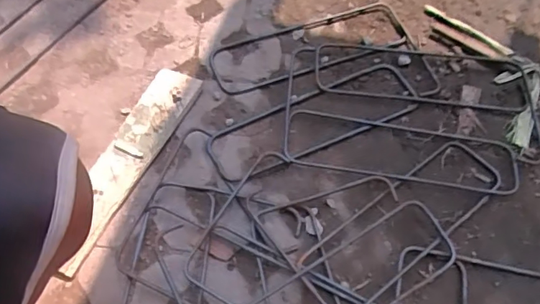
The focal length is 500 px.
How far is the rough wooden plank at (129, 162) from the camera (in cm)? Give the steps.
Edge pixels: (192, 77), (56, 275)
True size ≈ 35.2 cm
Size in the image = sqrt((192 - 56)^2 + (275 - 77)^2) = 240 px
Distance from the camera = focal length * true size / size in the image = 500 * 35.2 / 240 = 73.3 cm
